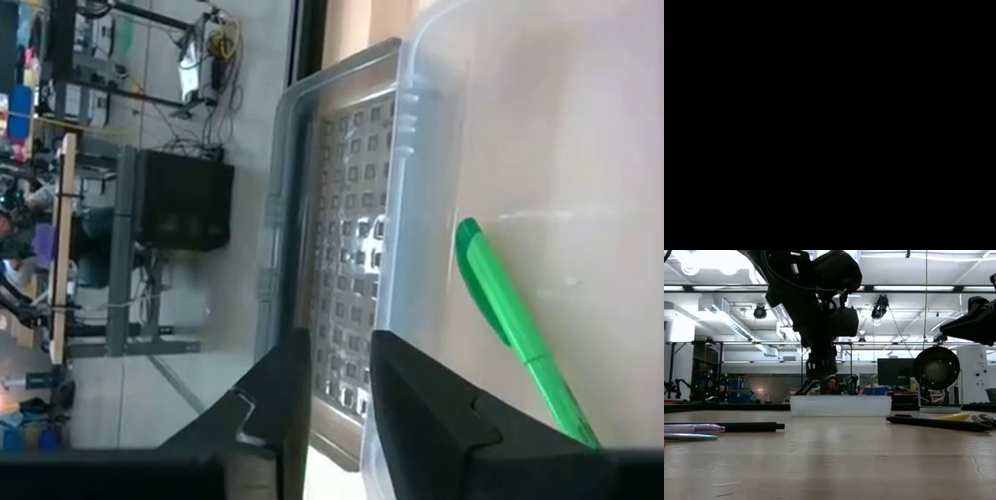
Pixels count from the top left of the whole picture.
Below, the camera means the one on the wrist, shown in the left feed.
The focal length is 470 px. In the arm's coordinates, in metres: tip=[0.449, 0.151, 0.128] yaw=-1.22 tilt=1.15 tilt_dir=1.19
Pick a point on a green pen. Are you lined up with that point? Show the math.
Green pen: pixel (512, 328)
Spot straight below the gripper: (598, 371)
Gap right in the image ≈ -0.025 m
Gap up in the image ≈ 0.019 m
Image right, in the arm's axes = (cos(yaw), sin(yaw)) = (cos(-1.22), sin(-1.22)) = (0.344, -0.939)
Image up, in the arm's axes = (-sin(yaw), cos(yaw)) = (0.939, 0.344)
Move = gap right · image right + gap up · image up = -0.025 · (0.344, -0.939) + 0.019 · (0.939, 0.344) = (0.009, 0.030) m
New position = tip + move = (0.449, 0.151) + (0.009, 0.030) = (0.458, 0.181) m
Distance to move = √(0.009² + 0.030²) = 0.031 m
Lined up (within 0.02 m)? 0.031 ≥ 0.02, so no
